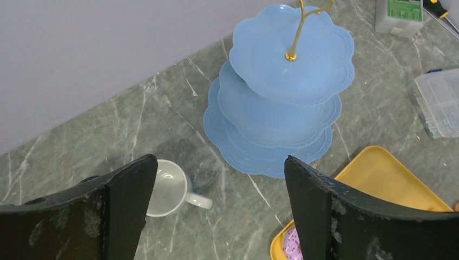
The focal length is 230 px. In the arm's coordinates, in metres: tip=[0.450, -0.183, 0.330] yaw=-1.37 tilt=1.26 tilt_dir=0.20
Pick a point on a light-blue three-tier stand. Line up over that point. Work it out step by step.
Light-blue three-tier stand: at (270, 119)
Where the gripper would land: (226, 201)
Offset right in the picture ≈ 0.071 m
Offset up in the picture ≈ 0.119 m
Picture right, in the arm's axes = (cos(yaw), sin(yaw)) = (cos(-1.37), sin(-1.37)) = (0.199, -0.980)
Picture up, in the arm's axes = (-sin(yaw), cos(yaw)) = (0.980, 0.199)
Move = offset right × picture right + offset up × picture up = 0.071 × (0.199, -0.980) + 0.119 × (0.980, 0.199) = (0.131, -0.046) m
Goal = tip + move = (0.450, -0.183) + (0.131, -0.046) = (0.581, -0.229) m
Length of the move = √(0.131² + (-0.046)²) = 0.139 m
Lined up before the move (within 0.02 m)? 0.139 ≥ 0.02, so no
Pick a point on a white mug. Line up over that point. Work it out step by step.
White mug: at (169, 187)
Where the gripper would land: (226, 201)
Offset right in the picture ≈ -0.104 m
Offset up in the picture ≈ 0.021 m
Picture right, in the arm's axes = (cos(yaw), sin(yaw)) = (cos(-1.37), sin(-1.37)) = (0.199, -0.980)
Picture up, in the arm's axes = (-sin(yaw), cos(yaw)) = (0.980, 0.199)
Move = offset right × picture right + offset up × picture up = -0.104 × (0.199, -0.980) + 0.021 × (0.980, 0.199) = (0.000, 0.106) m
Goal = tip + move = (0.450, -0.183) + (0.000, 0.106) = (0.450, -0.077) m
Length of the move = √(0.000² + 0.106²) = 0.106 m
Lined up before the move (within 0.02 m)? 0.106 ≥ 0.02, so no
